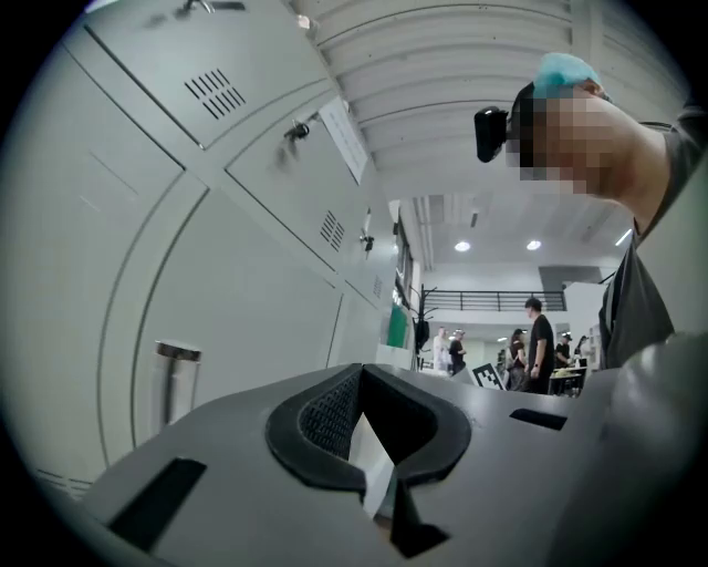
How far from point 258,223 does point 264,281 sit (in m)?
0.075

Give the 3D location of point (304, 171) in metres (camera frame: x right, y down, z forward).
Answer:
(-0.094, -0.194, 0.248)

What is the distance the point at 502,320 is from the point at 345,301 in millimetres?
6755

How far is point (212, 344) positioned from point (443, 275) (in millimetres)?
6773

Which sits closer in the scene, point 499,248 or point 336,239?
point 336,239

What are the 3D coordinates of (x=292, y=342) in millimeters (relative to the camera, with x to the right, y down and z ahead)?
(-102, 89, 238)

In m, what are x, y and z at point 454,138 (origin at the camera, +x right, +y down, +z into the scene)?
(0.797, -1.232, 1.042)

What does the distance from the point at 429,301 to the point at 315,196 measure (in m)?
6.395

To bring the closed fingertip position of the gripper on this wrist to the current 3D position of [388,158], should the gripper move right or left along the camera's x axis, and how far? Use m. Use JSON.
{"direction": "right", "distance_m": 0.269}

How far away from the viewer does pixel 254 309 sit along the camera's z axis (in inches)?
7.28

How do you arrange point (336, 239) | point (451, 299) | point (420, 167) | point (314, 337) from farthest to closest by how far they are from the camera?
point (451, 299) > point (420, 167) > point (336, 239) > point (314, 337)

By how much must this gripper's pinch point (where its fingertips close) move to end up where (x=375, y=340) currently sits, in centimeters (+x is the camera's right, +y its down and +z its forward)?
(4.7, 14.4, 45.8)

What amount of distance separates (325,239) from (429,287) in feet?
21.001

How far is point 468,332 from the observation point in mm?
5419

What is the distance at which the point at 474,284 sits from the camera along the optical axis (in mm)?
5457

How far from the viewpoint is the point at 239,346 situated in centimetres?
16.3

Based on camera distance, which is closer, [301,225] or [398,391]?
[398,391]

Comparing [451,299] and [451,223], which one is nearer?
[451,223]

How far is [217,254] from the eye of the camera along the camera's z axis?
14.2cm

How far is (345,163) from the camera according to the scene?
0.366m

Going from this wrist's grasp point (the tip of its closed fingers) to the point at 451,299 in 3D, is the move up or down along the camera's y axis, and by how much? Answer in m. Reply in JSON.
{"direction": "down", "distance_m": 0.510}

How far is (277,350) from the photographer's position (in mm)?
211

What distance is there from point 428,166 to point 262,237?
5.478 ft

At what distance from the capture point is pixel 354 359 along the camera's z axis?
425 mm

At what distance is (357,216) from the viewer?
43.3 centimetres

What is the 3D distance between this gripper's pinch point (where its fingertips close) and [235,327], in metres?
0.156

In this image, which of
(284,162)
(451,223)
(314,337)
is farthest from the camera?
(451,223)
